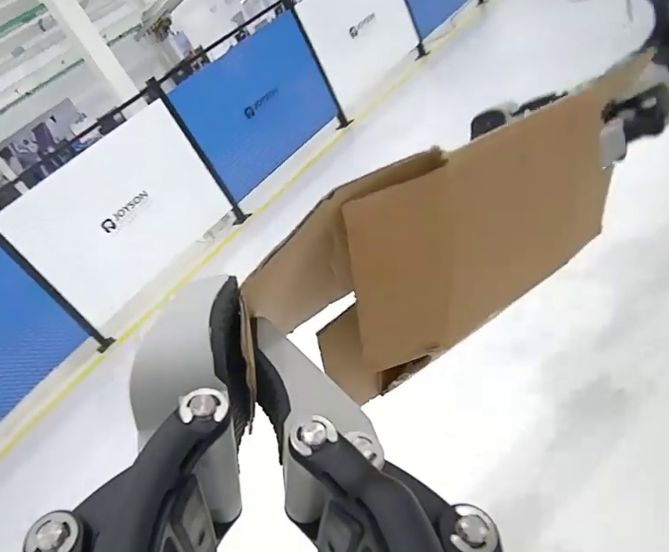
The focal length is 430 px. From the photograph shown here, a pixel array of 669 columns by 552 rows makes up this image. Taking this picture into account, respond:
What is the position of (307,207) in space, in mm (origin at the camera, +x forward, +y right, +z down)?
(2913, -184, -455)

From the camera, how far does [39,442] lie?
203.9 cm

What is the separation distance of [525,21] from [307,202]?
259.9cm

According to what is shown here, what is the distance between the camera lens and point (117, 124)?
9.086ft

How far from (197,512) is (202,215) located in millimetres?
3264

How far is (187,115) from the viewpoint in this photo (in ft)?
10.206

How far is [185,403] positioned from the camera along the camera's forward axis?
8.7 centimetres

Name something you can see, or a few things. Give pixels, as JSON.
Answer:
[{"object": "flat brown cardboard carton", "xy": [472, 224]}]

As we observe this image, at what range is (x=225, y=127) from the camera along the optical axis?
3315mm

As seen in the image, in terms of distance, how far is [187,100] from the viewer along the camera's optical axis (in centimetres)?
310.3

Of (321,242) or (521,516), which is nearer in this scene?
(321,242)

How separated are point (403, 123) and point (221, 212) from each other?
151.9 cm

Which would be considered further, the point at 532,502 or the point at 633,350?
the point at 633,350

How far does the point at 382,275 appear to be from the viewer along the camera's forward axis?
0.466 ft

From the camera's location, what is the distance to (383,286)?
5.68 inches

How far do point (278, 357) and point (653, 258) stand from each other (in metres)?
0.509

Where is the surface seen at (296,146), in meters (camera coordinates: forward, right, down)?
(3.754, -0.327, -1.108)

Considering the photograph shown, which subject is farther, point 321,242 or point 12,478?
point 12,478
